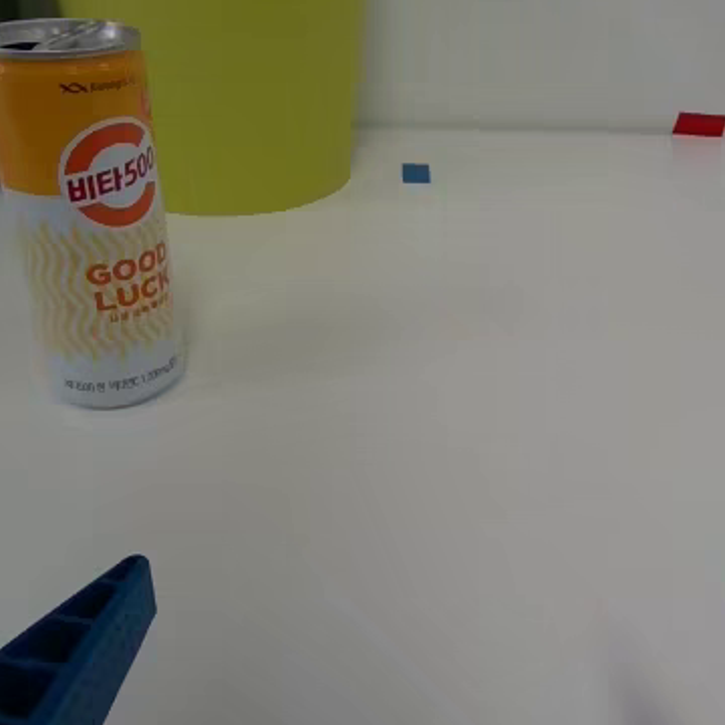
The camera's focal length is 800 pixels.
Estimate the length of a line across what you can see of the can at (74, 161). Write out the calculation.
Physical span ≈ 13.7 cm
Edge pixels: (49, 21), (119, 405)
Span in the image = sqrt((119 - 49)^2 + (405 - 21)^2) = 390 px
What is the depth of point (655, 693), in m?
0.21
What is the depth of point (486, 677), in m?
0.21
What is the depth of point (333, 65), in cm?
45.6
